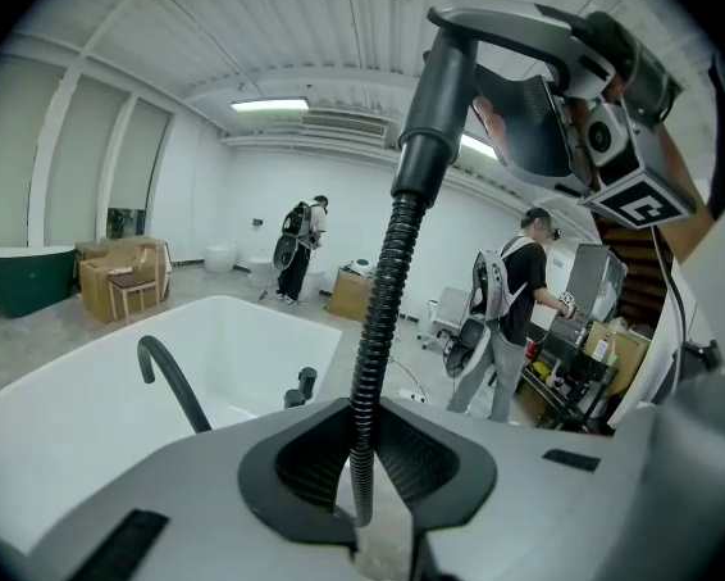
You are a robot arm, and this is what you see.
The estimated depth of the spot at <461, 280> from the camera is 11.8 ft.
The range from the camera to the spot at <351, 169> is 11.0 ft.
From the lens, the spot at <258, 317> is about 3.2 ft away.
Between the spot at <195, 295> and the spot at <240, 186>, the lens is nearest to the spot at <195, 295>.
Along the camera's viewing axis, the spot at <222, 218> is 11.9 ft out.
